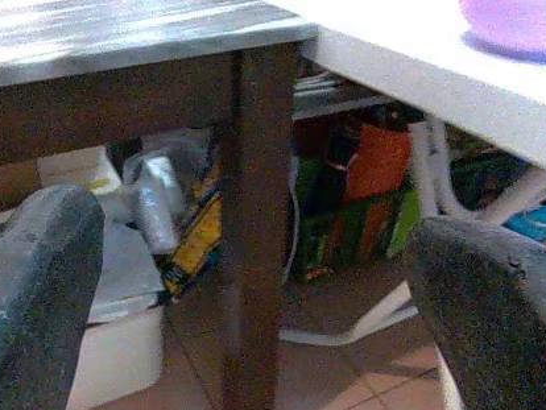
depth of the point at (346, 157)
108.2 centimetres

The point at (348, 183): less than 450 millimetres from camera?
No

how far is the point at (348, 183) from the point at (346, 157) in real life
5.9 centimetres

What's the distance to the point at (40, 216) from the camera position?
8.0 centimetres

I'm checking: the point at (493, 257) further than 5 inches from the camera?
No

